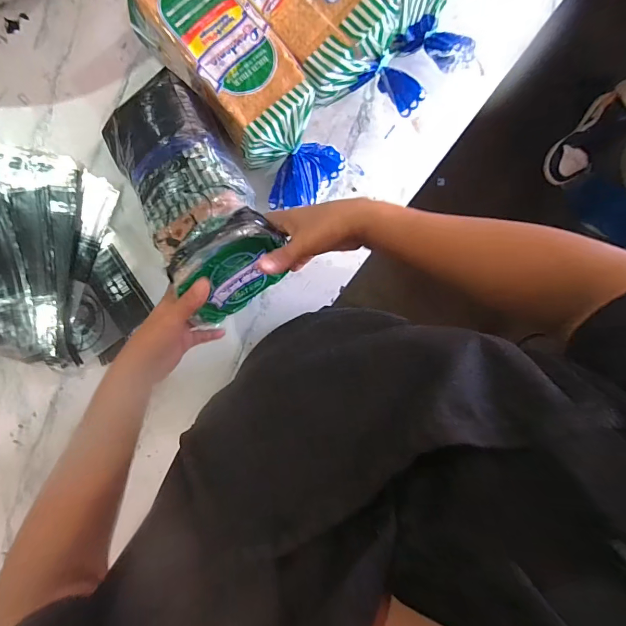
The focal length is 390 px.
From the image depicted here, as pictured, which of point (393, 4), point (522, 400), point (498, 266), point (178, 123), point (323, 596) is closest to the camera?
point (323, 596)

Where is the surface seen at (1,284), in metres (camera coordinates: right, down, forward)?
(-0.453, -0.041, 0.501)

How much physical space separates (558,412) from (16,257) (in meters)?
0.634

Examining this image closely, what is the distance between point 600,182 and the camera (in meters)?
1.390

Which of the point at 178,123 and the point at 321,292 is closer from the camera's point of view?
the point at 178,123

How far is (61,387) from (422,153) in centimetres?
64.8

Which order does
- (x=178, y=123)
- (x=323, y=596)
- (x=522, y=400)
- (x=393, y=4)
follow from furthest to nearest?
(x=393, y=4) → (x=178, y=123) → (x=522, y=400) → (x=323, y=596)

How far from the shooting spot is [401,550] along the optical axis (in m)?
0.182

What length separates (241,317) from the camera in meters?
0.573

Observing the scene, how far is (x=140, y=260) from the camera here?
0.542m

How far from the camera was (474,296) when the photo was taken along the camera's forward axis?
35.7 centimetres

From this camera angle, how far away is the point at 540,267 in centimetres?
32.4

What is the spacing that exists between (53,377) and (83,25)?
533 millimetres

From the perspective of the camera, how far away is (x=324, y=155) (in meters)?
0.554

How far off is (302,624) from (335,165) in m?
0.516

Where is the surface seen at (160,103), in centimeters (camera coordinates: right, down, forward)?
(-19.7, -26.7, 45.9)

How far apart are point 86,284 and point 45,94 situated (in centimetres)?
29.5

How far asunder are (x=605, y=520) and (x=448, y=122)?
569 mm

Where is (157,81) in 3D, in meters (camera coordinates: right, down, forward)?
(-0.199, -0.293, 0.455)

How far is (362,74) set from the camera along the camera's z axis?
511 mm

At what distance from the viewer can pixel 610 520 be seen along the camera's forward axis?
0.158 meters

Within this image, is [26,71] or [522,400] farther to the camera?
[26,71]
